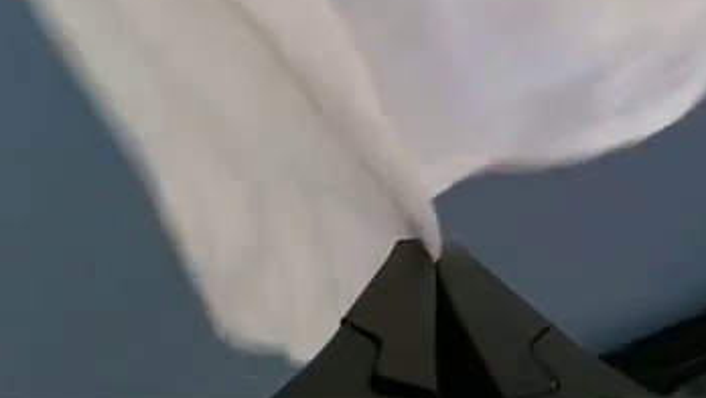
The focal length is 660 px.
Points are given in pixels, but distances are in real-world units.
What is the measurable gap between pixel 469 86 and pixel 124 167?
0.110 meters

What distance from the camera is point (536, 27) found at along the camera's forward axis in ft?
0.601

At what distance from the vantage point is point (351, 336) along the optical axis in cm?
7.2

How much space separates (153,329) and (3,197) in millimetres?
67

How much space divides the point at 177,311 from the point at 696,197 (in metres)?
0.189

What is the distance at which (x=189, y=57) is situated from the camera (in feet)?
0.609

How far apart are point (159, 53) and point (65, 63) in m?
0.030

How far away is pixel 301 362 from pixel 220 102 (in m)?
0.100

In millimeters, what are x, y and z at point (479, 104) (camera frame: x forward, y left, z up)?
(193, -38, 28)

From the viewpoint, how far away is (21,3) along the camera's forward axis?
18.2 cm

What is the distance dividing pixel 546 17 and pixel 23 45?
150 mm

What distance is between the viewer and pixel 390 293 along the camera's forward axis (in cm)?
8.3

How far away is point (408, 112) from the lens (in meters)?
0.195

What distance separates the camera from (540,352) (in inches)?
2.71

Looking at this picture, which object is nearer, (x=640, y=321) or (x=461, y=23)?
(x=461, y=23)

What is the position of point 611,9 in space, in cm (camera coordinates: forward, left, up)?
(18.5, -7.4, 5.5)

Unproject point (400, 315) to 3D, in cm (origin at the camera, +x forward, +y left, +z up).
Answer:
(7.7, -0.6, -1.3)

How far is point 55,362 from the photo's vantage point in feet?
0.777

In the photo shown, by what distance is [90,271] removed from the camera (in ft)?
0.729
